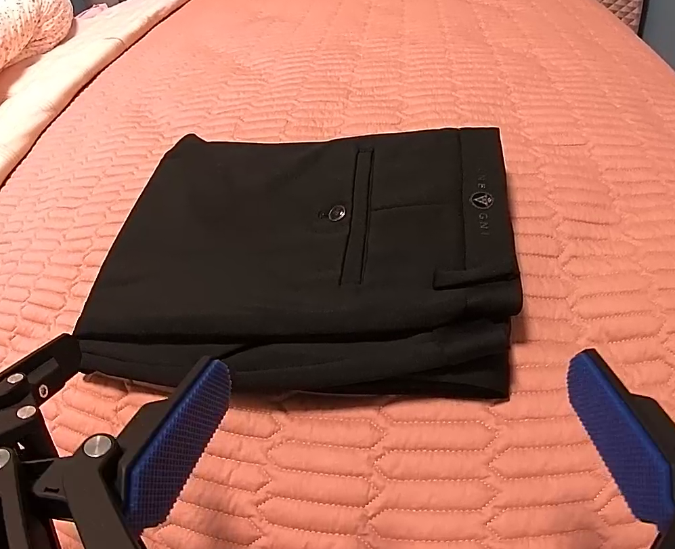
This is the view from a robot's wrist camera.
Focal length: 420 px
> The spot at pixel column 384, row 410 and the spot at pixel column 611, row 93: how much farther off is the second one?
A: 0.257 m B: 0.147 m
B
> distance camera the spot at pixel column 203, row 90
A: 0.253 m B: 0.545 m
B
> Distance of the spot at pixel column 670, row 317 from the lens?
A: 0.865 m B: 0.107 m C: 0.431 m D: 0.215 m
D
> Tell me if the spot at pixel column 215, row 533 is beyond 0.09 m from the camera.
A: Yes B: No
A
